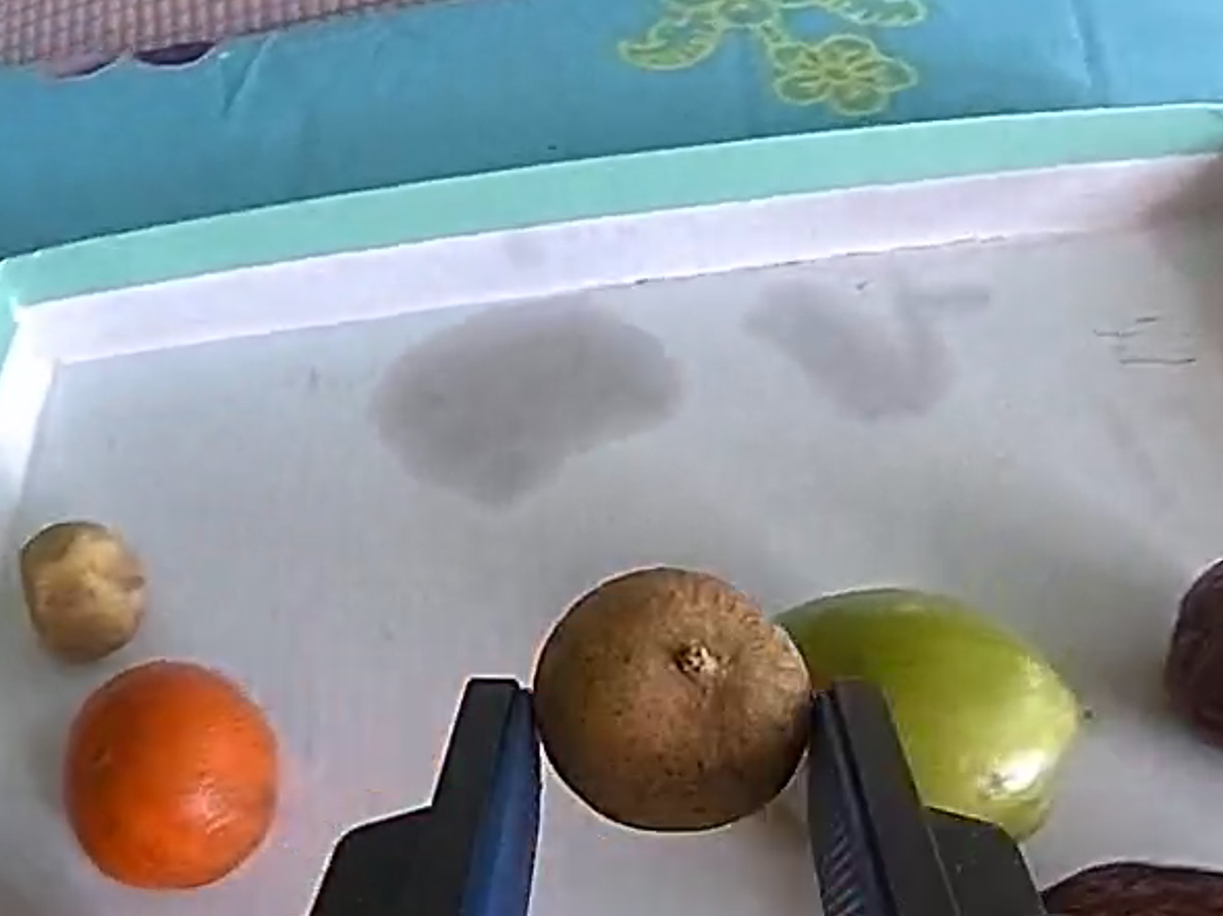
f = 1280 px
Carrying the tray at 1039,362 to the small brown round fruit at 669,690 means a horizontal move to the left in the frame.
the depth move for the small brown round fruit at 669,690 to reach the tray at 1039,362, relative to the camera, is farther
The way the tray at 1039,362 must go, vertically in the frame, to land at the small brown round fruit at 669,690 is down.
